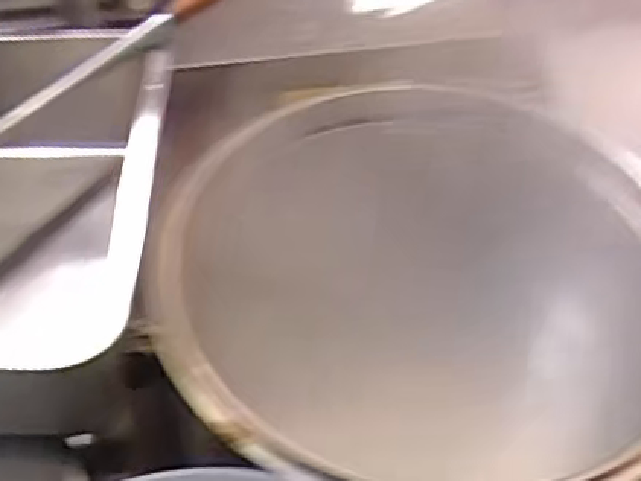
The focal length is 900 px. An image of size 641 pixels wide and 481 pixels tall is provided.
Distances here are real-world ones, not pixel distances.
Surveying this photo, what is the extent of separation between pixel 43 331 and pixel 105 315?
0.087m

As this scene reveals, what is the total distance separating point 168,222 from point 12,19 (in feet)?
1.427

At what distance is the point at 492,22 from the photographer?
1.136 metres

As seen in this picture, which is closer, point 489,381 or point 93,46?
point 93,46

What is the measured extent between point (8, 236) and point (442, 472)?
581 millimetres

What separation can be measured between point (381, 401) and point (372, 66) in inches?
16.07

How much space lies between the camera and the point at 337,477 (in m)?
0.729

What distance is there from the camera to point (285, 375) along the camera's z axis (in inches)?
40.41

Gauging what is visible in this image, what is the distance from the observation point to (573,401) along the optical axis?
40.62 inches

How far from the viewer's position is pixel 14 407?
0.718m

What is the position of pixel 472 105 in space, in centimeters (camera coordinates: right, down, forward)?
(16.9, -15.2, 105.2)

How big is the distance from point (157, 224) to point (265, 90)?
11.51 inches

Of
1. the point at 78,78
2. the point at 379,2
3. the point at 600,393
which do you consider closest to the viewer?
the point at 78,78

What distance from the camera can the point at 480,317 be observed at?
3.304ft

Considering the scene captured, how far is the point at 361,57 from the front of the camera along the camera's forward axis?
1.126 m

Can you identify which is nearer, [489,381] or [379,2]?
[489,381]

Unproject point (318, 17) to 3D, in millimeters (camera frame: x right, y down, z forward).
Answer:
(-3, -272, 1114)

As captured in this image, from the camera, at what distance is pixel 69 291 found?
1142 millimetres

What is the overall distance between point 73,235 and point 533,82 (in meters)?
0.625

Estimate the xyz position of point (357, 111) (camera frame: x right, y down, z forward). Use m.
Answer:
(0.041, -0.148, 1.056)

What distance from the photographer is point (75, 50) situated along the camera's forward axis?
37.66 inches

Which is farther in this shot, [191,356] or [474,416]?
[474,416]

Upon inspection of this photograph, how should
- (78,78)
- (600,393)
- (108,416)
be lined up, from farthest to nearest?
(600,393), (78,78), (108,416)
